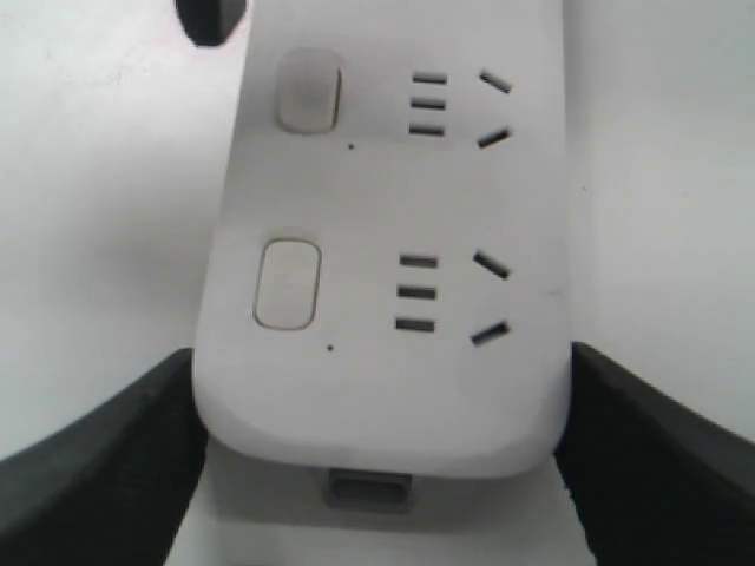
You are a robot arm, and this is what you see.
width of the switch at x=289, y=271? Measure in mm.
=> 10 mm
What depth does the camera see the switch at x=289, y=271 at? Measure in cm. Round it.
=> 10 cm
